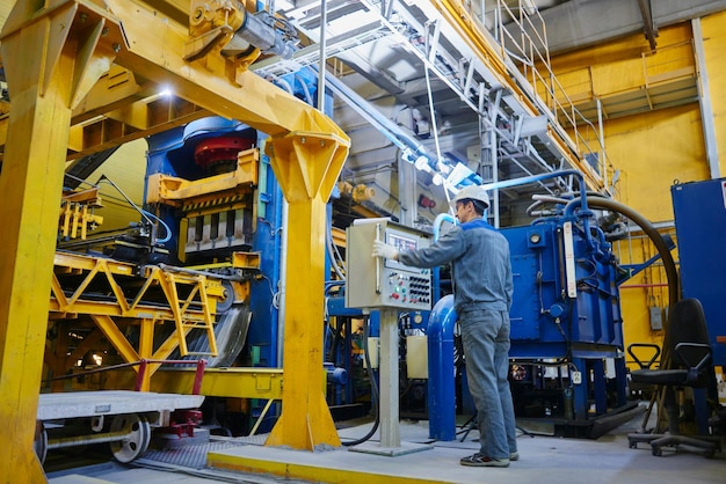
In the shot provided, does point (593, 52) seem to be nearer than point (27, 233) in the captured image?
No

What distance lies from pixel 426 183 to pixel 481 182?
3801 millimetres

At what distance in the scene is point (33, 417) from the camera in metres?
2.74

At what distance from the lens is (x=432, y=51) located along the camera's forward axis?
6.74 metres

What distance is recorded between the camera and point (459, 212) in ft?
13.7

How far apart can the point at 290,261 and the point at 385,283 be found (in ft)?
2.93

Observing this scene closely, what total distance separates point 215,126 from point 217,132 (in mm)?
110

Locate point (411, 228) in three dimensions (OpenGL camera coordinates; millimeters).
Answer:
(374, 104, -4480)

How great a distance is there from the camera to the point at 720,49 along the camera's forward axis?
12773 millimetres

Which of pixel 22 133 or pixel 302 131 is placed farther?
pixel 302 131

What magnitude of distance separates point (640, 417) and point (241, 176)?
623cm

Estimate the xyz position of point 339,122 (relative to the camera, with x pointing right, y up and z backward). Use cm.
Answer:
(-44, 221, -1063)

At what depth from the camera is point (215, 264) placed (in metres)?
7.84

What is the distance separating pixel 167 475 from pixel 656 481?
3148 mm

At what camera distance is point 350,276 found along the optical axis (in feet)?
14.1

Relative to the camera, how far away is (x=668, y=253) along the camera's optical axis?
6750 mm

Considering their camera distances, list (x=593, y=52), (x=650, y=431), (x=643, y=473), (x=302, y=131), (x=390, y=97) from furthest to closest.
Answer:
(x=593, y=52) → (x=390, y=97) → (x=650, y=431) → (x=302, y=131) → (x=643, y=473)

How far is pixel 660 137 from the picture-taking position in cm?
1389

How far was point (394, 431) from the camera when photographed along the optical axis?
13.7 ft

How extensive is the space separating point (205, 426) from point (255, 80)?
4524mm

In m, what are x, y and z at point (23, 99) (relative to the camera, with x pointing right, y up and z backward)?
(-1.74, 0.74, -2.96)

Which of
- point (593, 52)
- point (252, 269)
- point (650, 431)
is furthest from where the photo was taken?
point (593, 52)

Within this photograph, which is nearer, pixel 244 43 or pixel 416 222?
pixel 244 43
